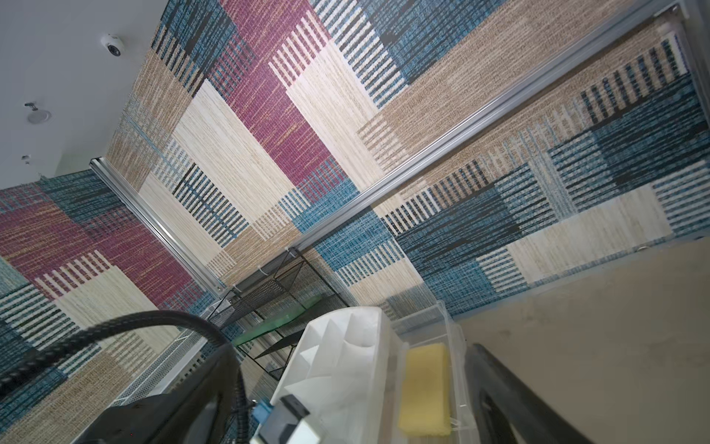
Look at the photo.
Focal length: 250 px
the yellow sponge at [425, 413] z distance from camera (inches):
13.5
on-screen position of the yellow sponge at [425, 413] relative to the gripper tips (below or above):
below
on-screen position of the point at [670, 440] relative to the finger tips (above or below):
below
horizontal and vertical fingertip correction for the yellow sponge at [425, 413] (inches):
right 4.0 / down 11.3
